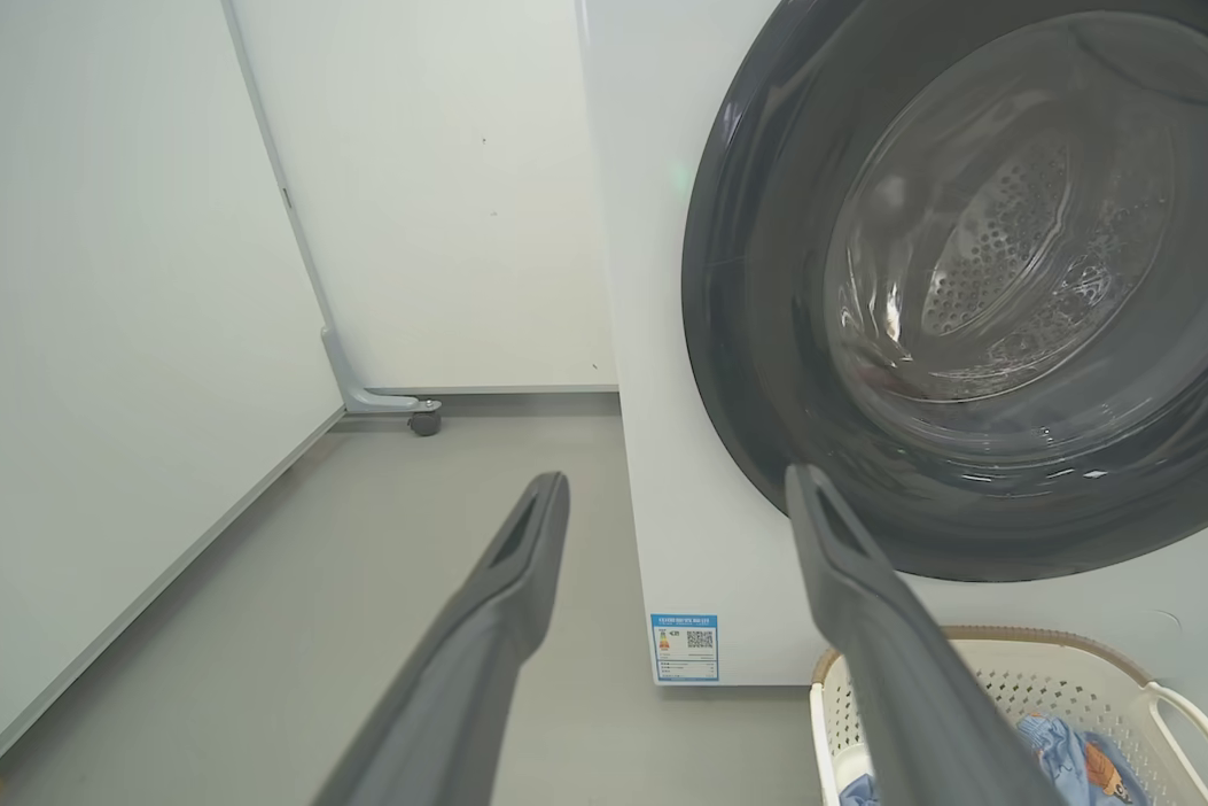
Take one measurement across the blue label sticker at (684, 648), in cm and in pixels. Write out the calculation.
Actual span ≈ 6.2 cm
Opposite edges: (654, 648), (717, 648)
Apparent span = 717 − 654 = 63 px
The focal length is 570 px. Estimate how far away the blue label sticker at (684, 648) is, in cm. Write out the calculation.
Distance = focal length × actual span / apparent span = 570 × 6.2 / 63 = 56.1 cm
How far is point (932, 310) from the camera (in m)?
0.434
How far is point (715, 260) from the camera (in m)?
0.350
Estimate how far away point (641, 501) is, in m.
0.473
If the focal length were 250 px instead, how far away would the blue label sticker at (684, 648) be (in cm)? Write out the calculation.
Distance = focal length × actual span / apparent span = 250 × 6.2 / 63 = 24.6 cm
